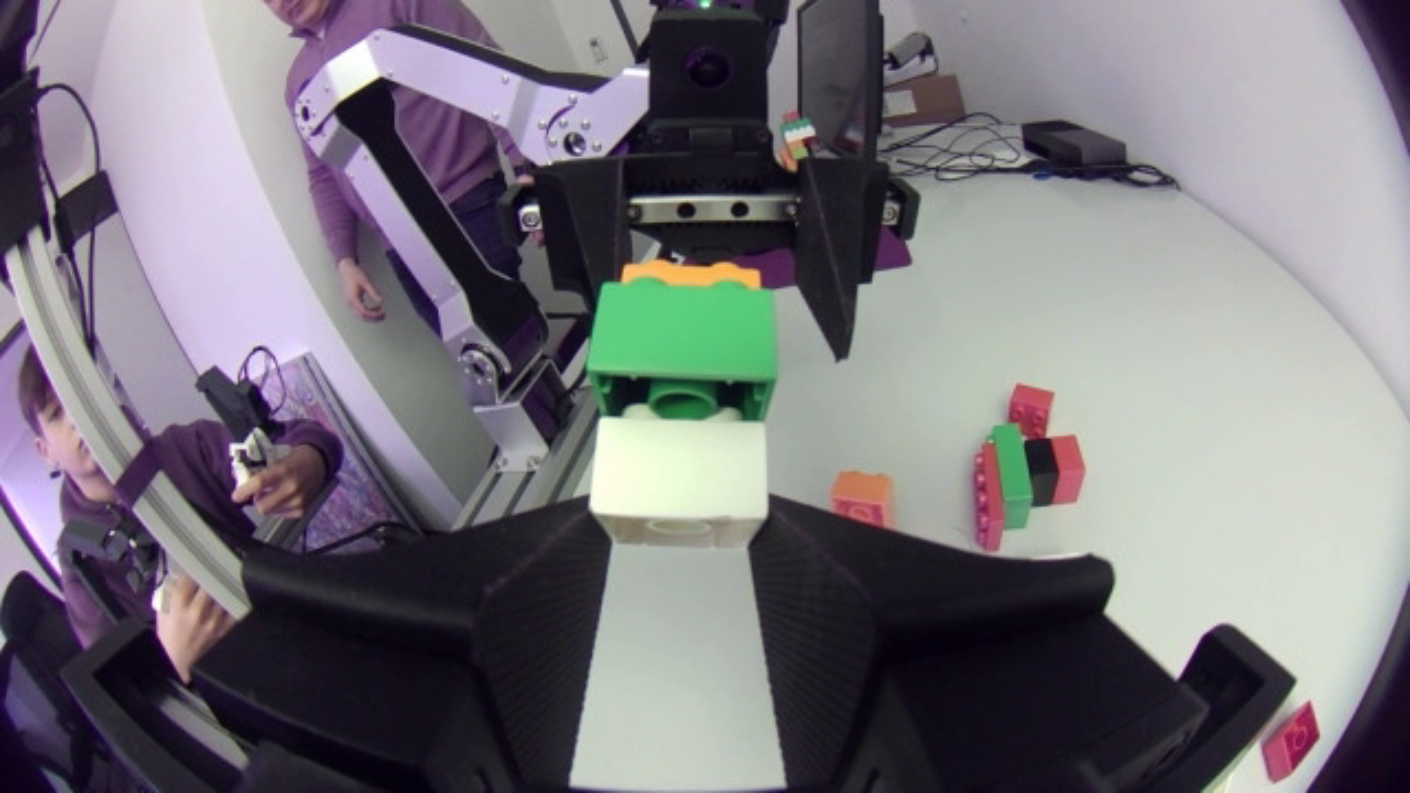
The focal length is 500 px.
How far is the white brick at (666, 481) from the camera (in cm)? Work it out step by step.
Real size ≈ 3.4 cm
Edge pixels: (590, 478), (764, 486)
Apparent size = √((764 - 590)² + (486 - 478)²) = 174 px
Depth = focal length · real size / apparent size = 500 · 3.4 / 174 = 9.8 cm
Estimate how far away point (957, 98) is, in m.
1.632
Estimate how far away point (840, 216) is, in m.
0.150
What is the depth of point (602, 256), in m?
0.160
